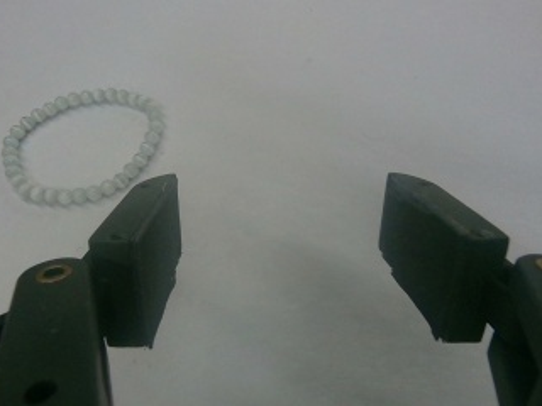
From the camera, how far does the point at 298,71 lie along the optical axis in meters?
0.175

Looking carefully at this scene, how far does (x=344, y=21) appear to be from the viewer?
19.0cm

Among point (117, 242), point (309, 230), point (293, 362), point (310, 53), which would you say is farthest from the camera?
point (310, 53)

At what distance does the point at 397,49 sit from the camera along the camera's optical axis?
18.2cm

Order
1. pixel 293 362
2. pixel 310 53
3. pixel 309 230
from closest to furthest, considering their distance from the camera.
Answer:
pixel 293 362
pixel 309 230
pixel 310 53

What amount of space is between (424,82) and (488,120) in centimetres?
3.3

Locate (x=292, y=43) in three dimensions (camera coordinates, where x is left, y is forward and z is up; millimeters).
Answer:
(-10, 183, 80)

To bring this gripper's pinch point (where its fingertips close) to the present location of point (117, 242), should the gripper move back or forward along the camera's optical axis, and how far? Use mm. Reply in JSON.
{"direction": "back", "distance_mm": 44}

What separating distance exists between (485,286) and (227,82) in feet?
0.451

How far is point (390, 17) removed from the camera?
0.628 feet

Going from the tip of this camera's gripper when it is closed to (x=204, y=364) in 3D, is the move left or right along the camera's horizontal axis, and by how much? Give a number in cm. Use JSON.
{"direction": "left", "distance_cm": 2.5}

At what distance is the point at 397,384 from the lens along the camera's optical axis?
4.57 inches

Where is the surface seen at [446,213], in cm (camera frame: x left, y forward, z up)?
(-3.7, 8.0, -0.2)

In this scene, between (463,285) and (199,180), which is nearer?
(463,285)

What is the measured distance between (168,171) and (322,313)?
0.269 ft

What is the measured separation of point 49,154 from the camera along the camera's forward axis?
15.3 centimetres

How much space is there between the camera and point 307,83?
0.172m

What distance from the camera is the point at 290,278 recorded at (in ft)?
0.429

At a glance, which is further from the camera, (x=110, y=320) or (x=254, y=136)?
(x=254, y=136)

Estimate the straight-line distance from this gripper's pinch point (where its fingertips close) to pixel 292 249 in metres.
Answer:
0.026

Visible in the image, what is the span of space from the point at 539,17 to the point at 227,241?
19.5 centimetres

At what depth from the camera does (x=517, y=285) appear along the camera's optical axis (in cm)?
6.8

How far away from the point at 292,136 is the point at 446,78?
7.9 cm

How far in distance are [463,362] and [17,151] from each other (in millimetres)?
189

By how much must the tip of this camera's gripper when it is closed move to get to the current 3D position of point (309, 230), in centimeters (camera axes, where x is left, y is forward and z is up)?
(-1.0, 2.6, -0.4)

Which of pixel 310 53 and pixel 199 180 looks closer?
pixel 199 180

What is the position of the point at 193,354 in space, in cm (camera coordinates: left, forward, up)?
(2.5, 11.9, -4.9)
